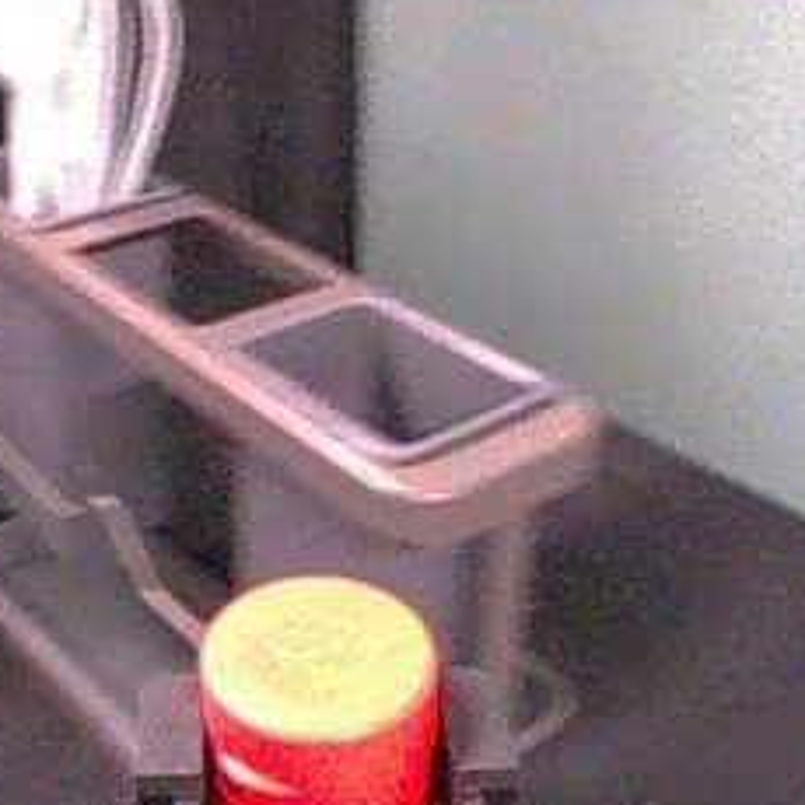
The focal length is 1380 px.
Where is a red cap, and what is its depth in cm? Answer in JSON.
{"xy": [316, 670], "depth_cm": 14.3}
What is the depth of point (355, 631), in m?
0.147
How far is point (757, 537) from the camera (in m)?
0.521
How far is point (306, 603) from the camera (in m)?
0.151
